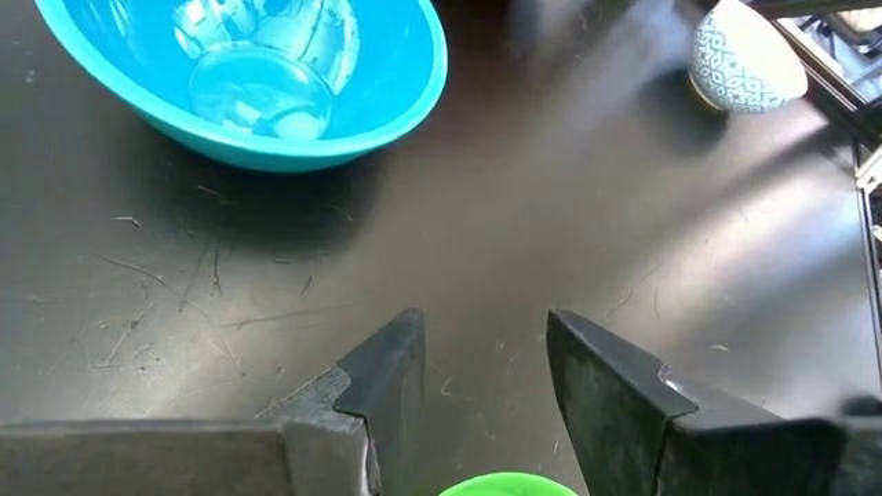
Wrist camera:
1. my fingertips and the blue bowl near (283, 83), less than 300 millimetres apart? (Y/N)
Y.
